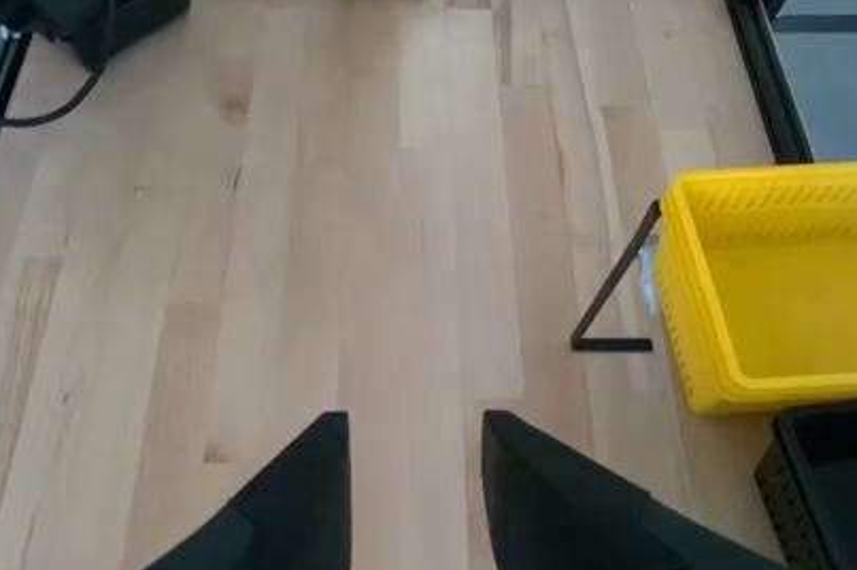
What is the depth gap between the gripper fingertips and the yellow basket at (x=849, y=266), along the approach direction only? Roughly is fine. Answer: The gripper's remaining advance to be level with the yellow basket at (x=849, y=266) is 11 in.
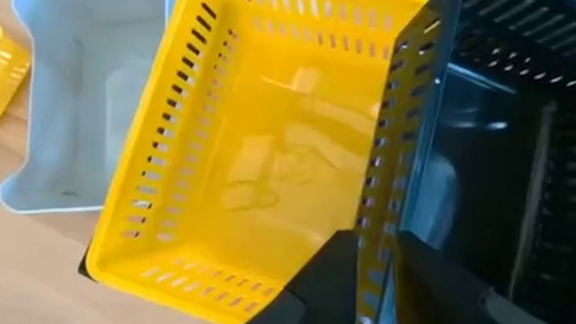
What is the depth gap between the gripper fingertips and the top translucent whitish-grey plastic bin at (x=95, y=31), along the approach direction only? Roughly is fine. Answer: The gripper's remaining advance to be level with the top translucent whitish-grey plastic bin at (x=95, y=31) is 15 in.
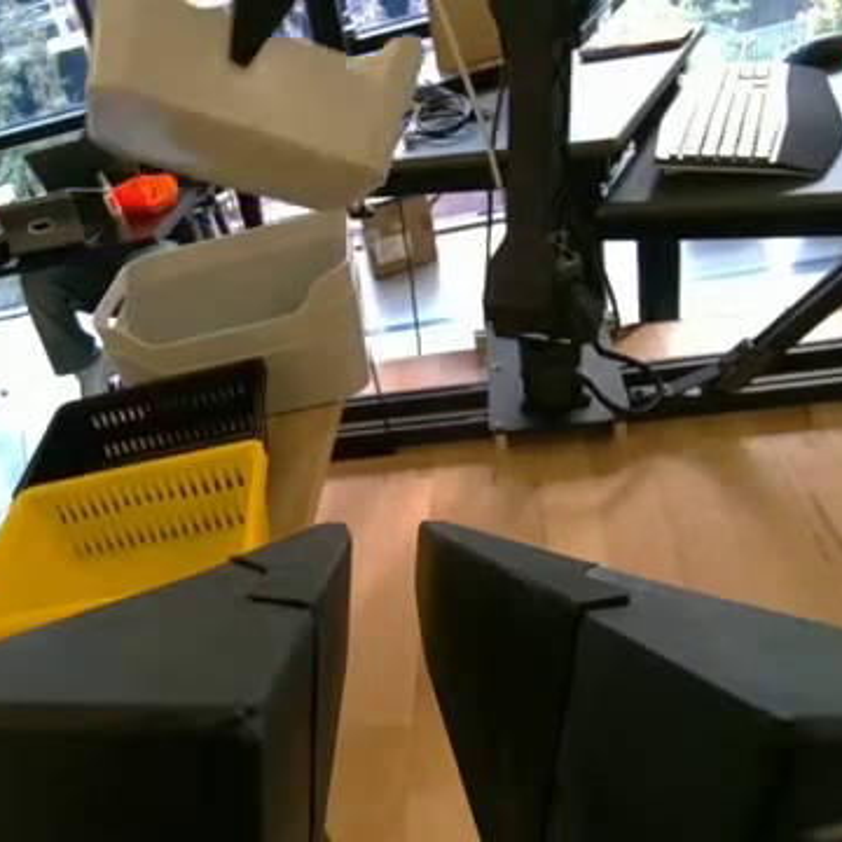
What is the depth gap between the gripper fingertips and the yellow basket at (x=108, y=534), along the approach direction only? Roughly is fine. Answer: The gripper's remaining advance to be level with the yellow basket at (x=108, y=534) is 12 in.
